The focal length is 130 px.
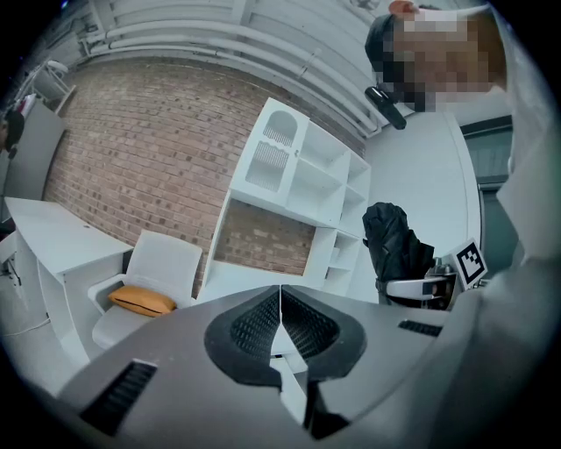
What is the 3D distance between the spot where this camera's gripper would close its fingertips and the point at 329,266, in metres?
0.803

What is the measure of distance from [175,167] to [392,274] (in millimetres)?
1116

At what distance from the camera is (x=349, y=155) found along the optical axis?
0.869 m

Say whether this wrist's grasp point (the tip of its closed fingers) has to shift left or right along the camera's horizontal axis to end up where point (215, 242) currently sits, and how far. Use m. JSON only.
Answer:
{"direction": "left", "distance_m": 0.299}

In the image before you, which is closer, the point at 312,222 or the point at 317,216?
the point at 312,222

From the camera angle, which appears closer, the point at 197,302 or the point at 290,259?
the point at 197,302

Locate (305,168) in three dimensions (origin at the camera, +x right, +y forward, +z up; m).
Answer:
(0.169, 0.807, 0.347)

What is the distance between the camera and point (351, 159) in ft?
3.070

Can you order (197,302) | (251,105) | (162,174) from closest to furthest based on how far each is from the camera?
1. (197,302)
2. (162,174)
3. (251,105)

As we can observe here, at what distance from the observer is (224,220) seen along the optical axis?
0.846 meters

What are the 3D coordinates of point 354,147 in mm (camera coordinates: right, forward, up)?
(890, 1329, 890)

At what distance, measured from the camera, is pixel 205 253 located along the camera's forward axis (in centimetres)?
80.5

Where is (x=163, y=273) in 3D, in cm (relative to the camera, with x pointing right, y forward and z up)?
(-69.0, 62.3, -29.9)

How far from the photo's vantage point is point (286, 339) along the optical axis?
1.227ft

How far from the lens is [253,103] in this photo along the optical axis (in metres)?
0.889

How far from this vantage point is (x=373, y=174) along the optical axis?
4.013 ft

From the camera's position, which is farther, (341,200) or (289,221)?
(289,221)

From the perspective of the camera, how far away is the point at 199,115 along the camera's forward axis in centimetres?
74.1

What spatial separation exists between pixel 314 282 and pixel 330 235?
1.127 feet

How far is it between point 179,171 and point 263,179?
1.957 ft

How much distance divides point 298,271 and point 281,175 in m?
0.777

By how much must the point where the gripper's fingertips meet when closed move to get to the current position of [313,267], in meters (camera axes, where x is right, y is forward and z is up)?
(0.238, 0.806, -0.261)

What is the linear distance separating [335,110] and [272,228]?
4.422 ft

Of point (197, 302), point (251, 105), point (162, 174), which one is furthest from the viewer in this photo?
point (251, 105)

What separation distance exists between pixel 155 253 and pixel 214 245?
46.2 cm

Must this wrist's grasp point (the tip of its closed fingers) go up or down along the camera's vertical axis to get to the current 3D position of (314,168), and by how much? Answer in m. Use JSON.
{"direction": "up", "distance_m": 0.391}

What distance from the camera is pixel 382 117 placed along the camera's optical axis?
0.906m
